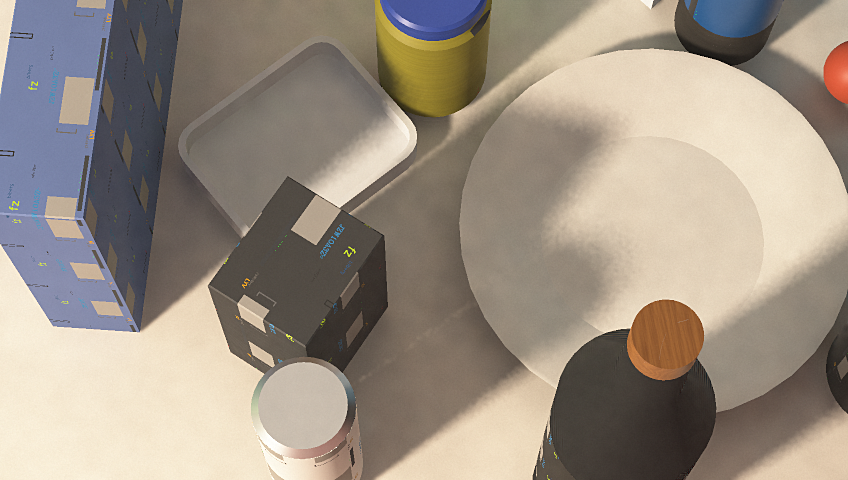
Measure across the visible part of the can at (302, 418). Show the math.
Actual size ~ 5.3 cm
Opposite edges: (252, 418), (357, 418)
Size in the image = 357 - 252 = 105 px
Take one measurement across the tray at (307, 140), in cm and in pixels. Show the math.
Actual size ~ 12.4 cm
Opposite edges: (216, 206), (381, 87)
Size in the image = sqrt((381 - 216)**2 + (206 - 87)**2) = 203 px
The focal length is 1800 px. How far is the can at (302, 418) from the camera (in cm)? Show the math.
Depth = focal length * actual size / size in the image = 1800 * 5.3 / 105 = 90.9 cm
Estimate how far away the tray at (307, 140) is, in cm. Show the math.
Depth = focal length * actual size / size in the image = 1800 * 12.4 / 203 = 110.0 cm
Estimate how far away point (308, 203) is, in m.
0.949
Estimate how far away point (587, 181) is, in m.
1.083
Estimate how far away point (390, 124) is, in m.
1.097
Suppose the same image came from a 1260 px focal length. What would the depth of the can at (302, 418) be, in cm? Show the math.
Depth = focal length * actual size / size in the image = 1260 * 5.3 / 105 = 63.6 cm
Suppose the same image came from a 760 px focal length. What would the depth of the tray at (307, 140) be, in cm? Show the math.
Depth = focal length * actual size / size in the image = 760 * 12.4 / 203 = 46.4 cm
